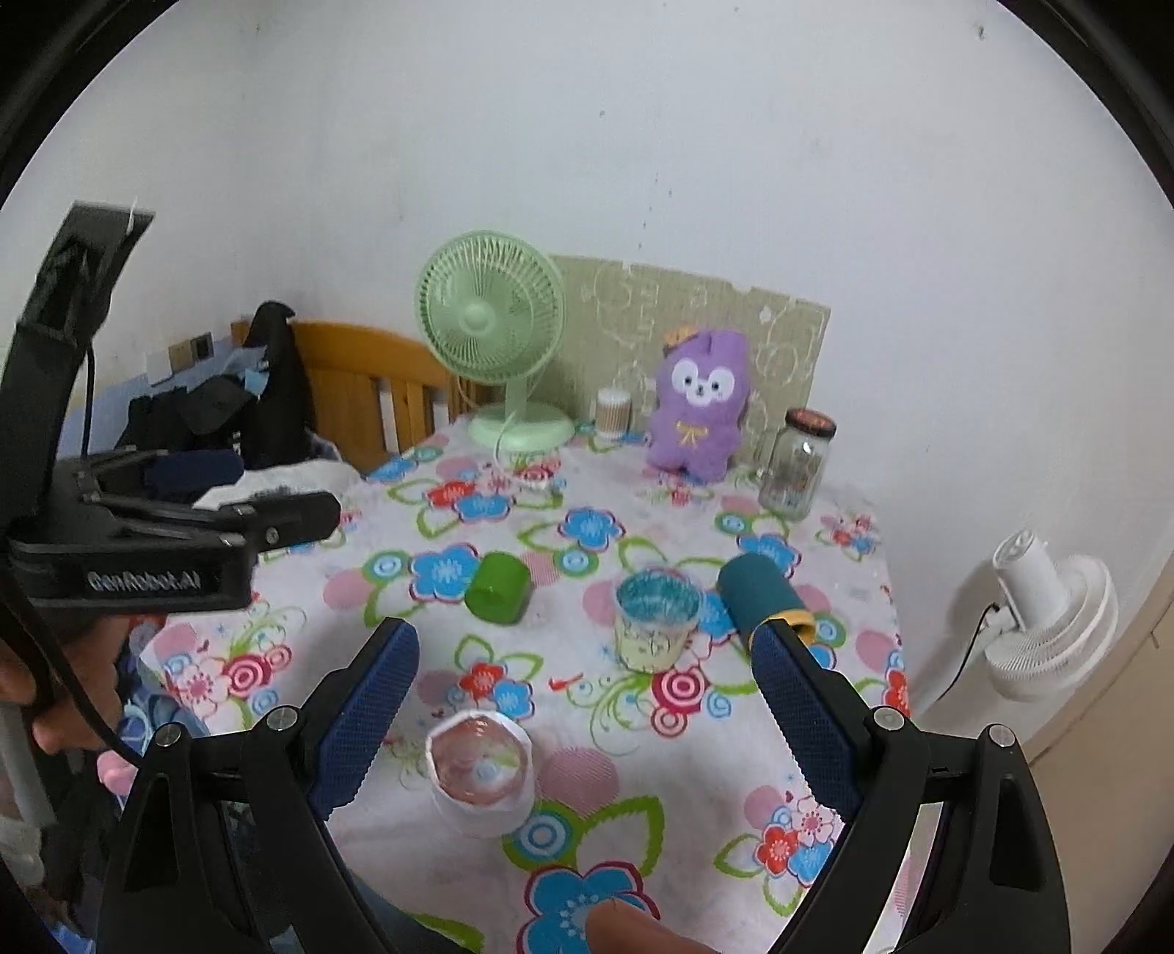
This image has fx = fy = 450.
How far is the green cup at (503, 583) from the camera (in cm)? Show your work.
Actual size: about 6.5 cm
Edges: (485, 621), (517, 557)
Size in pixels = sqrt((517 - 485)^2 + (621 - 557)^2) = 72 px
Depth = focal length * actual size / size in pixels = 450 * 6.5 / 72 = 40.6 cm
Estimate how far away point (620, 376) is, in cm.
74.2
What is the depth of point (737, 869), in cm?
21.8
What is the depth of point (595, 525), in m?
0.543
